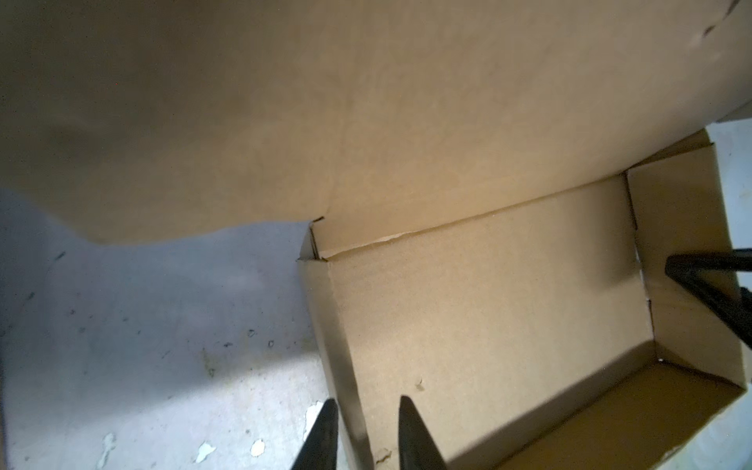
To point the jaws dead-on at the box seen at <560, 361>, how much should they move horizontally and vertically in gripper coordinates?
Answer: Right by 5.5 inches and down by 2.3 inches.
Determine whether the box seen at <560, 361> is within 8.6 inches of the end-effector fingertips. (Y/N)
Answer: Y.
